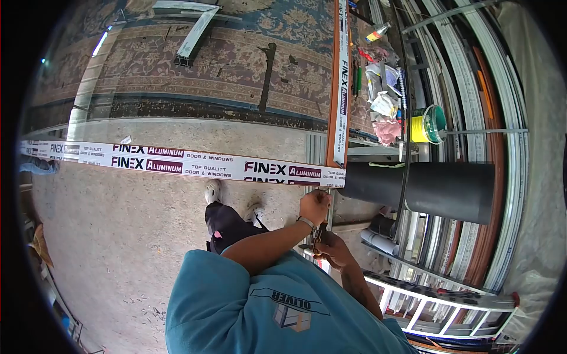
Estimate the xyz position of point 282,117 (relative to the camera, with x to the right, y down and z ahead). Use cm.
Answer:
(-5.1, -16.1, 50.2)

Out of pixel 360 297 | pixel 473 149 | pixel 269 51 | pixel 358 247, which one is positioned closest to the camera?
pixel 360 297

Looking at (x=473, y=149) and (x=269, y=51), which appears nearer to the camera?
(x=269, y=51)

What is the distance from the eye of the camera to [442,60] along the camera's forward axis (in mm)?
989

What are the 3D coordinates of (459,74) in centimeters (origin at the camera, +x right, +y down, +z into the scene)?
(115.2, -71.7, 77.1)

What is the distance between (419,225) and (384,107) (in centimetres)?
112.3

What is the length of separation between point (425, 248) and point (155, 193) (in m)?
2.007

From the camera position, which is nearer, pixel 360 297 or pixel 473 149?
pixel 360 297

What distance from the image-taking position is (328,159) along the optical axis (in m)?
0.494

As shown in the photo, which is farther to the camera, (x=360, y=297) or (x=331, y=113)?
(x=331, y=113)

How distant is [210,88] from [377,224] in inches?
71.21

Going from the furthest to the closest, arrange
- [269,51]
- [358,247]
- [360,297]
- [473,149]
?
[358,247] → [473,149] → [269,51] → [360,297]

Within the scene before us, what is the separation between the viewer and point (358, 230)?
1702 mm

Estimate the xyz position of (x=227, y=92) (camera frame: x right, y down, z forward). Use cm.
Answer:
(-19.5, -21.6, 42.3)

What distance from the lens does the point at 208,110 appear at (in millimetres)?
404

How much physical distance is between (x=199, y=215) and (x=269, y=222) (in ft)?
1.658

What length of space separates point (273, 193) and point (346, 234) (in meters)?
0.834

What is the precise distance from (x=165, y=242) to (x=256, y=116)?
3.518ft

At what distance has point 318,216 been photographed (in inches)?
17.23

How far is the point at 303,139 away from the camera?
1307mm

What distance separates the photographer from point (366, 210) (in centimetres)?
170.8

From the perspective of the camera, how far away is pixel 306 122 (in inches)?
21.09

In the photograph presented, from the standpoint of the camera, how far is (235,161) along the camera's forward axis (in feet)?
1.245
